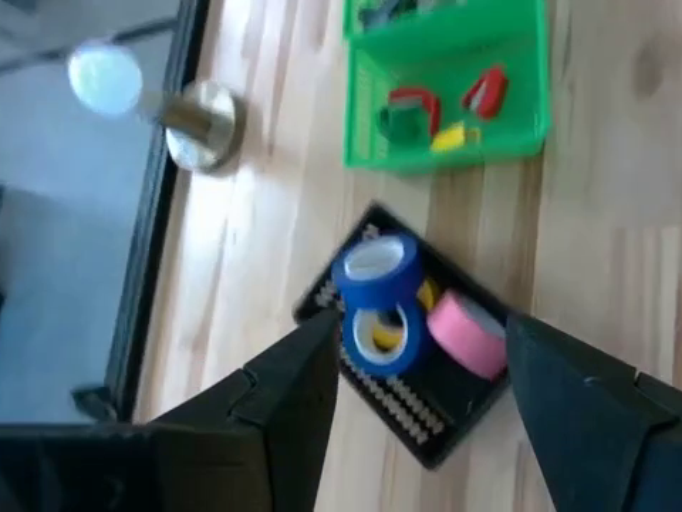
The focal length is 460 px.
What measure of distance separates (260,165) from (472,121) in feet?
0.75

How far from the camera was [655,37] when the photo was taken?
0.30 m

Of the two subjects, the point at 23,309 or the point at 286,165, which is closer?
the point at 286,165

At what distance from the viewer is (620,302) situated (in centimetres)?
28.9

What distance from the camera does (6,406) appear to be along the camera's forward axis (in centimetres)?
236.9

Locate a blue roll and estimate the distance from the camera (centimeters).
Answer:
[374,270], 32.1 centimeters

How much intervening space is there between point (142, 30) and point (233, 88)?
6.496 ft

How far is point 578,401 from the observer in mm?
69

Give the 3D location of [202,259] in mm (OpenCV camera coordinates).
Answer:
(-149, 4, 514)

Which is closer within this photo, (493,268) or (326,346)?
(326,346)

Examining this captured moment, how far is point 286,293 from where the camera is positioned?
1.454ft

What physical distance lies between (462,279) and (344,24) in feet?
0.79

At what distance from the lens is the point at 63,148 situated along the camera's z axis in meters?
2.54

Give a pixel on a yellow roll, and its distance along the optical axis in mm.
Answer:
(380, 337), 343 mm

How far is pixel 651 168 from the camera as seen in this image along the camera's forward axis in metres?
0.29

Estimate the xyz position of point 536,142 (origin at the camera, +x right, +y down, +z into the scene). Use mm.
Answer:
(129, -75, 293)

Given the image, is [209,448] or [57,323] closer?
[209,448]

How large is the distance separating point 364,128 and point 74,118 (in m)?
2.66

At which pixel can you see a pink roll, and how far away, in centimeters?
(469, 337), 28.4 centimeters

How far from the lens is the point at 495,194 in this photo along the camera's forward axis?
349 mm

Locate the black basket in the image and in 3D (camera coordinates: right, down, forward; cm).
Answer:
[412,414], at (5.6, 12.3, 35.2)
